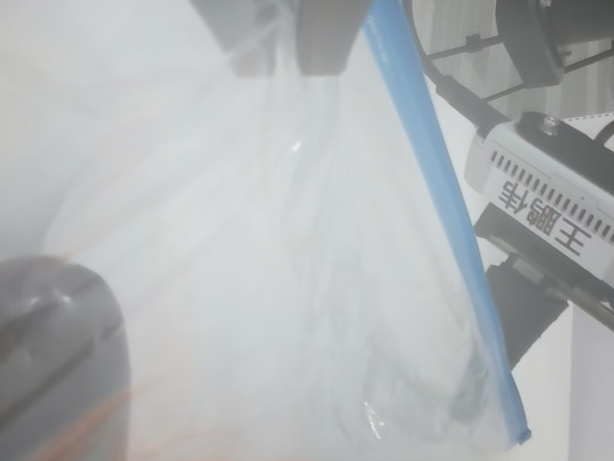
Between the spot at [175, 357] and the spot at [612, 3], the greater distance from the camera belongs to the spot at [612, 3].
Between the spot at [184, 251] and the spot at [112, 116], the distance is 6.1 centimeters.
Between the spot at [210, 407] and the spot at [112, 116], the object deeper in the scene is the spot at [210, 407].
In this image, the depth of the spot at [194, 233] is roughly 31.3 centimeters.
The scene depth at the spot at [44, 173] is 26.6 centimeters.
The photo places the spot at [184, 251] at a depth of 31.2 centimeters.
